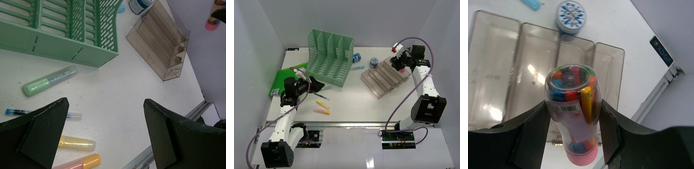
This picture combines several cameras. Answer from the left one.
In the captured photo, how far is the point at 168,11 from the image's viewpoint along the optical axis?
72.0 centimetres

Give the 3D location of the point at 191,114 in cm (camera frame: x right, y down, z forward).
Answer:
(35.6, 12.9, 60.5)

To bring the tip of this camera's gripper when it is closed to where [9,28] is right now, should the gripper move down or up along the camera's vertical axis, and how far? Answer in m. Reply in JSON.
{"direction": "up", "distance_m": 0.103}

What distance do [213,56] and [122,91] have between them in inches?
23.34

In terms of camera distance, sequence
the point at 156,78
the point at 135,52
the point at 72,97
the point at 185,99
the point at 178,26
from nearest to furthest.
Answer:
the point at 72,97, the point at 135,52, the point at 156,78, the point at 185,99, the point at 178,26

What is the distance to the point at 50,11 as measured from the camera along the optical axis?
33.1cm

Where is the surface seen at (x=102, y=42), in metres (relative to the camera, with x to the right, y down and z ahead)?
(-0.023, -0.117, 0.372)

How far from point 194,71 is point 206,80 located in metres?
0.078

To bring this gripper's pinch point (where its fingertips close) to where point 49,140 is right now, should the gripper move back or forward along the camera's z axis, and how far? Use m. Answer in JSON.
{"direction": "back", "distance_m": 0.043}

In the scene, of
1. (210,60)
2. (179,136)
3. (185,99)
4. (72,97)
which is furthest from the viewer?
(210,60)

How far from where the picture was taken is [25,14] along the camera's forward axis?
0.973 ft

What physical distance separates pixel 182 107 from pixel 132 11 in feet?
1.431

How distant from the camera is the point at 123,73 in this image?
1.396ft

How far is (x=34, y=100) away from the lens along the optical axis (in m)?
0.270

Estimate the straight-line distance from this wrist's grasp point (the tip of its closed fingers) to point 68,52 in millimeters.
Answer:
183

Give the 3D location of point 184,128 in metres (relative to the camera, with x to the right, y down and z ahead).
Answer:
(0.037, 0.021, 0.068)

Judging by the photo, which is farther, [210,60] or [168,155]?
[210,60]

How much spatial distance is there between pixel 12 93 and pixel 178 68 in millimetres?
517

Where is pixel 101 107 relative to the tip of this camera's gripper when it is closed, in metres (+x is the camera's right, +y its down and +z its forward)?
(-0.018, 0.039, 0.203)

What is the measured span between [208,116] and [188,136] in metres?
0.782

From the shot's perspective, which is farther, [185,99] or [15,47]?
[185,99]

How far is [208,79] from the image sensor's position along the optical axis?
738mm

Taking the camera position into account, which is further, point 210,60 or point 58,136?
point 210,60

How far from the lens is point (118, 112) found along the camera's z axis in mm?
380

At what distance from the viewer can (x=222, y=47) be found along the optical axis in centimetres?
66.4

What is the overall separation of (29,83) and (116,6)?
261 millimetres

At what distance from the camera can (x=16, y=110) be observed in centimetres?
24.4
